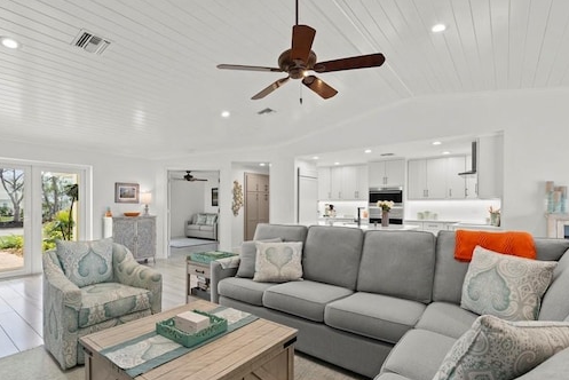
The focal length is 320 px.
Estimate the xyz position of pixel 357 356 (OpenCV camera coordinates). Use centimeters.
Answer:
(51, 119, 226)

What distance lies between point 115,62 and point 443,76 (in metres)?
3.63

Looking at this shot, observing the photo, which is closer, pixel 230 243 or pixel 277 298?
pixel 277 298

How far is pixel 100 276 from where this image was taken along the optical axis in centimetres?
290

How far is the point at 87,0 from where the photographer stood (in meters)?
2.01

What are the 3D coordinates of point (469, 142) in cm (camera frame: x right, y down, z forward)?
(283, -71, 530)

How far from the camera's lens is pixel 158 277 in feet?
9.19

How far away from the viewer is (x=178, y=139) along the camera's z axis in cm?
580

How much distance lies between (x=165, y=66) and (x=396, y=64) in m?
2.45

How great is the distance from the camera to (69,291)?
7.18ft

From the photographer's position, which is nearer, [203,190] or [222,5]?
[222,5]

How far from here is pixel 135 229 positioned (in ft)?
20.3

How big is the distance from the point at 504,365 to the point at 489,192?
175 inches

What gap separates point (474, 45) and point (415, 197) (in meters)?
4.43

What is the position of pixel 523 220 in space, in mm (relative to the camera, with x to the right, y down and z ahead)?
(3015, 406, 4382)

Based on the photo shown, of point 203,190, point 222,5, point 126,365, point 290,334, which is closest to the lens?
point 126,365

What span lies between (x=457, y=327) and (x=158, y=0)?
2.83 metres

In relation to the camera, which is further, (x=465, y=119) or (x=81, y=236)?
(x=81, y=236)

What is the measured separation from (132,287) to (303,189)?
4.40 meters

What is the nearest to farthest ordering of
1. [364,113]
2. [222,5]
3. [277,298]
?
[222,5] → [277,298] → [364,113]

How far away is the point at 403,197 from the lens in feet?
24.0

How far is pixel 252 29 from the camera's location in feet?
8.46

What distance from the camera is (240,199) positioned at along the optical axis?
8.21 meters
